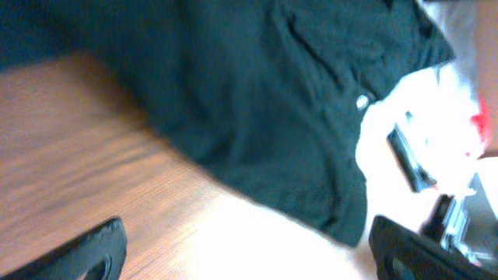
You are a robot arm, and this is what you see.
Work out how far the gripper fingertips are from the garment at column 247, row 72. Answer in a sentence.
Measured at the fingertips, my distance to the garment at column 247, row 72 is 7.9 in.

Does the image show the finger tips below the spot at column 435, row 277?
No.

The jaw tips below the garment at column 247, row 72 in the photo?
Yes.

